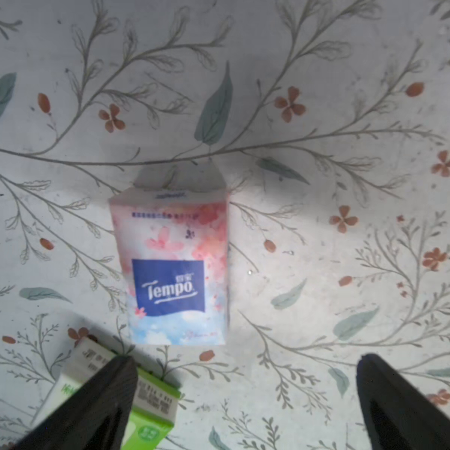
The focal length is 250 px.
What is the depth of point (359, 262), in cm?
14.5
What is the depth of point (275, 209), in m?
0.136
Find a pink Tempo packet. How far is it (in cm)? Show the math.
Position in the image: (168, 225)
Edges: (121, 266), (226, 266)
Span in the image = 226 - 121 = 105 px
Actual span ≈ 4.8 cm
Depth = focal length · actual span / span in the image = 250 · 4.8 / 105 = 11.4 cm
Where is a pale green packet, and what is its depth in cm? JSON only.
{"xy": [151, 420], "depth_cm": 15.1}
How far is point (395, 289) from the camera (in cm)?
15.0
